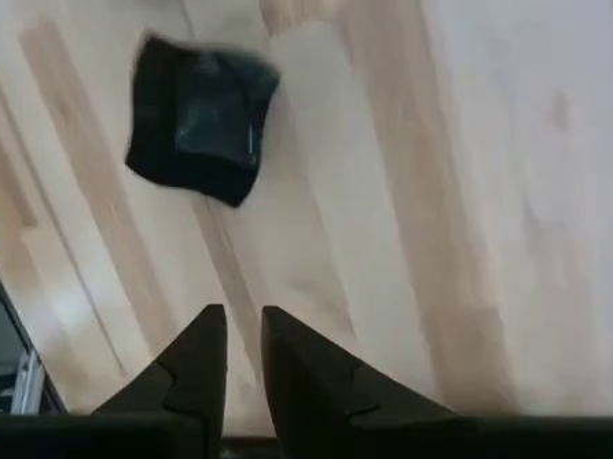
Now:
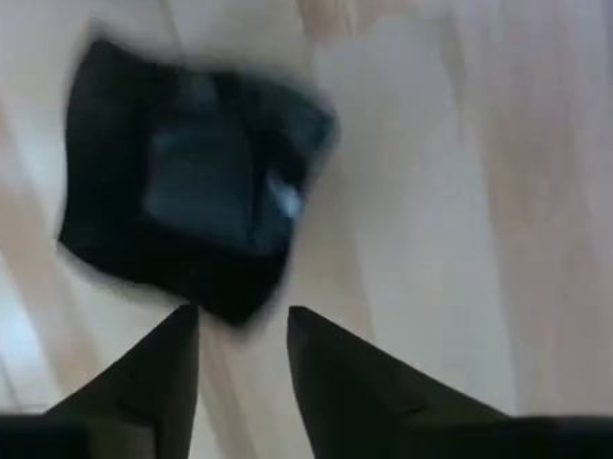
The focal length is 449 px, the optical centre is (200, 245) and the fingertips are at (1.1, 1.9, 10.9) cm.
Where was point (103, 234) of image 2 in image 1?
[152, 159]
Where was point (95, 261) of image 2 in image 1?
[147, 175]
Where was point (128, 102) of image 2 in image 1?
[167, 76]
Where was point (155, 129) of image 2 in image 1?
[185, 90]
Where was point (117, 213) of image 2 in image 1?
[163, 141]
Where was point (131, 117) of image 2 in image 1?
[172, 84]
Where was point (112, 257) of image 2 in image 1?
[157, 172]
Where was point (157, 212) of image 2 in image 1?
[184, 144]
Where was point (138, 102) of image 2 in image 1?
[176, 75]
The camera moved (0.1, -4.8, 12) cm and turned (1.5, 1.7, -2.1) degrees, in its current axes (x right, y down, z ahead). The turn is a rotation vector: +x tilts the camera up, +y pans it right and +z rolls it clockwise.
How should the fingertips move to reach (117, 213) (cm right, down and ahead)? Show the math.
In image 1: (163, 141)
Lens distortion: small
With the camera's turn undone = (163, 141) rotated by (-1.5, -1.7, 2.1) degrees = (153, 152)
Parallax in y = 152 - 213 = -61 px
Pixels from centre = 152 - 245 = -93 px
Depth = (focal length × move down - pixels from centre × move ahead) / parallax = (449 × (-4.8) - (-93) × 12) / (-61) = (-2155.2 - (-1116)) / (-61) = -1039.2 / (-61) = 17.0 cm
Right of the camera = (x - centre x) × depth / focal length = (117 - 200) × 17.0 / 449 = -3.1 cm
Down from the camera = (y - centre y) × depth / focal length = (213 - 245) × 17.0 / 449 = -1.2 cm
From the fingertips = (right, down, depth) - fingertips = (-3.1, -1.2, 17.0) - (1.1, 1.9, 10.9) = (-4.2, -3.1, 6.1) cm
Would closing now pinch that exact spot? no
